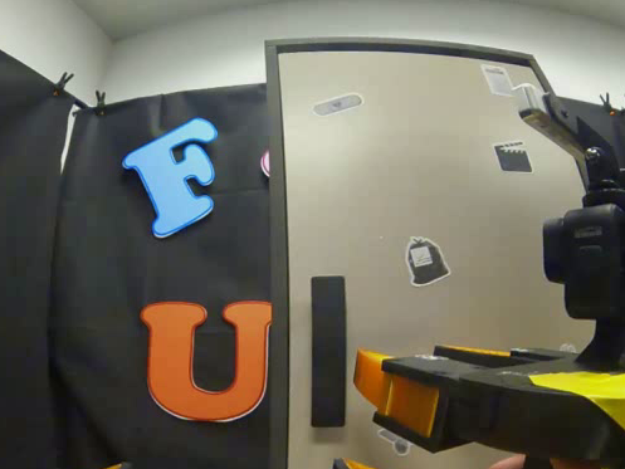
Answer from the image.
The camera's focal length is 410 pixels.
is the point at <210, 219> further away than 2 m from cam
No.
